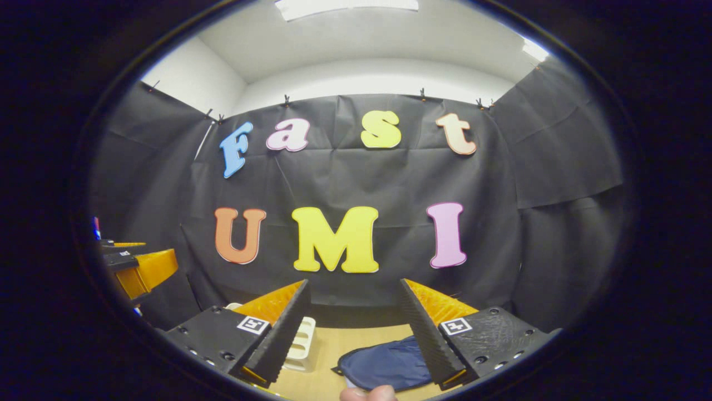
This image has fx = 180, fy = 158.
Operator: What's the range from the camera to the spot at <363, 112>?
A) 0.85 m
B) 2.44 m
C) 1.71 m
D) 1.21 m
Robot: A
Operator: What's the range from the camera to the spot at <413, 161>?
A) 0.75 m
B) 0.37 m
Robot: A
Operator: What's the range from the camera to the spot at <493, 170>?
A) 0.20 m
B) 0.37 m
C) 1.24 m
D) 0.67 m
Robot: D
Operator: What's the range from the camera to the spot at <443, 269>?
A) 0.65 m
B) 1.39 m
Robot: A
